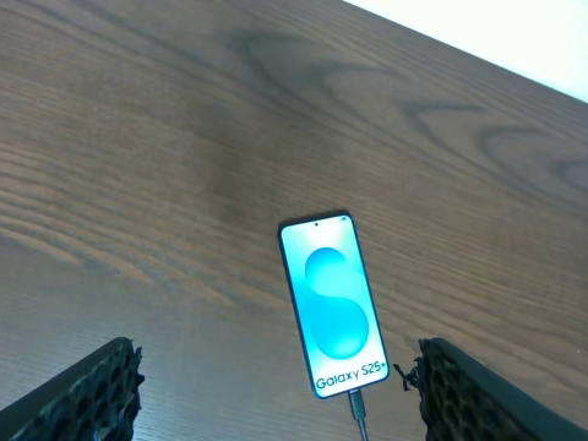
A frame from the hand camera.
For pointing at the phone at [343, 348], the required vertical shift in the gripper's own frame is down.
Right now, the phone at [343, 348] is 28 centimeters from the gripper tips.
